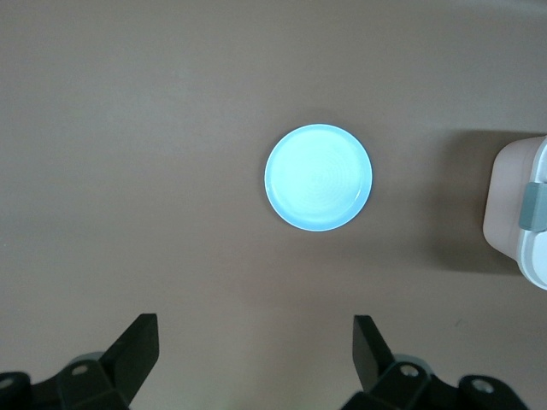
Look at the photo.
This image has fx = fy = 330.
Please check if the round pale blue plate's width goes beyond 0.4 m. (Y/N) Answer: N.
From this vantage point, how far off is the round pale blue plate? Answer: Roughly 0.59 m.
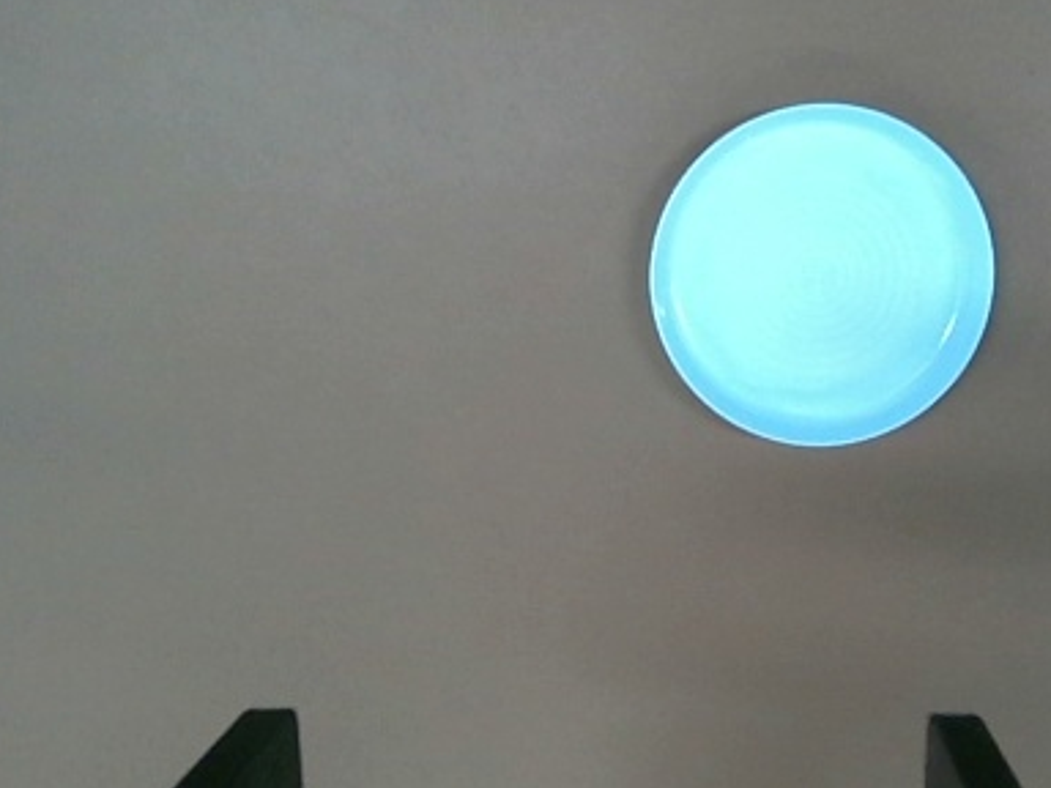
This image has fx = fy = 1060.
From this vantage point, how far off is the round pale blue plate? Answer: Roughly 0.59 m.
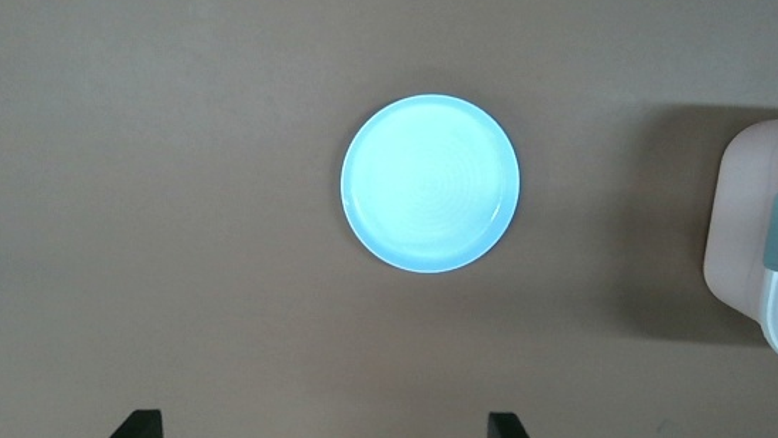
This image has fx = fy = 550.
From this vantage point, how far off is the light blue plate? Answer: Roughly 0.59 m.
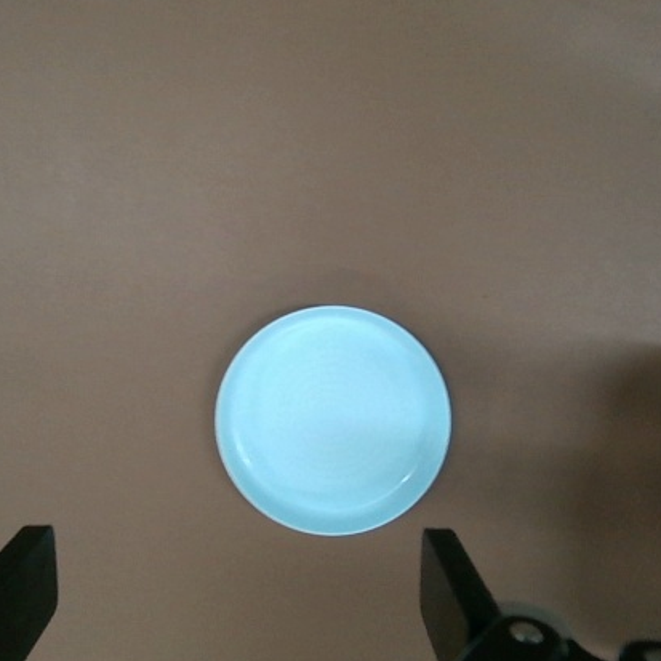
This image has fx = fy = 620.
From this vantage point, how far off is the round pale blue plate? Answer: Roughly 0.51 m.
